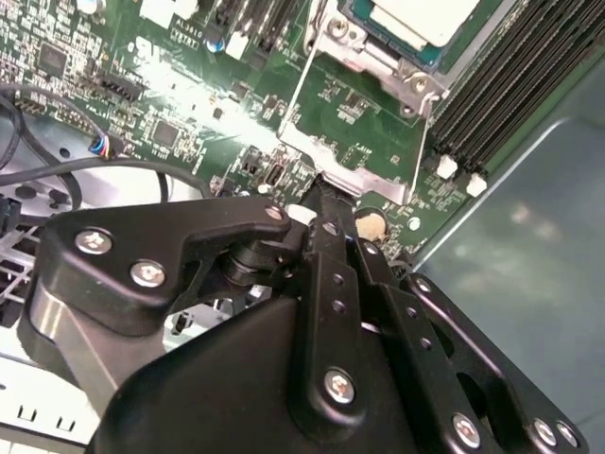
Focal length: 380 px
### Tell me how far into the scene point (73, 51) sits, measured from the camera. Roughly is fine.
about 17 cm

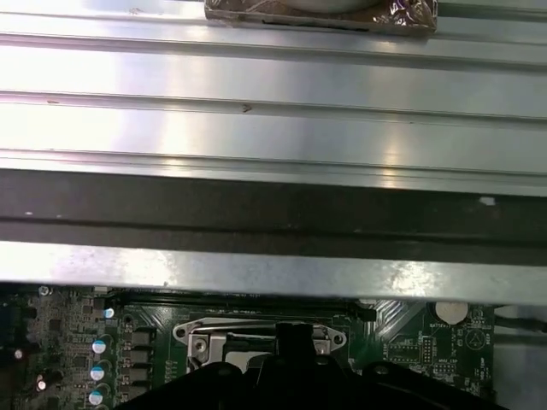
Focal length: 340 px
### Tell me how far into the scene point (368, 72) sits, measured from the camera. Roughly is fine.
about 23 cm

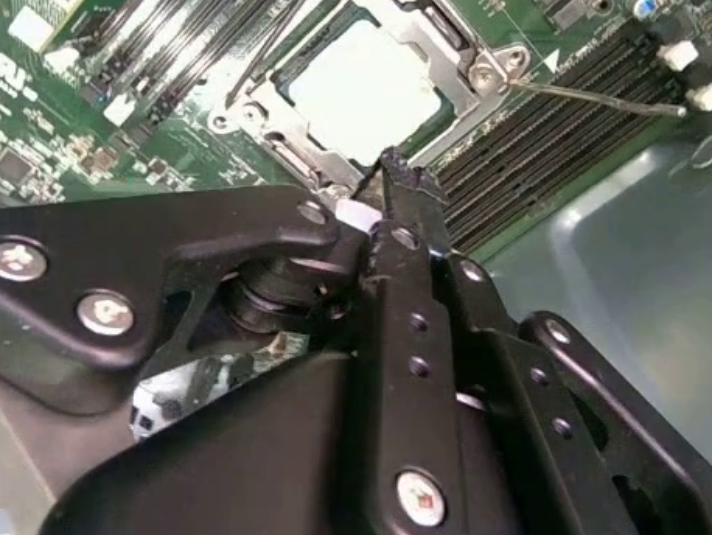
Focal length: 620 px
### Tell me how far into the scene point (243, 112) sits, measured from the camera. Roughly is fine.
about 22 cm

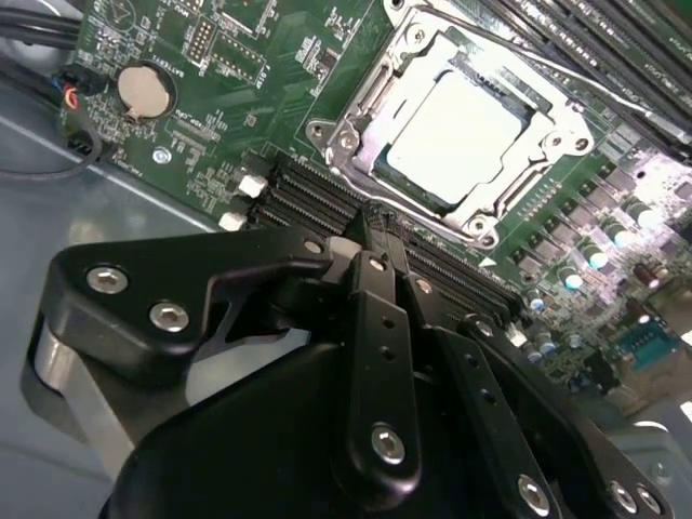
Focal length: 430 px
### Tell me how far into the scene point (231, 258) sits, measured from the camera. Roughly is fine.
about 9 cm

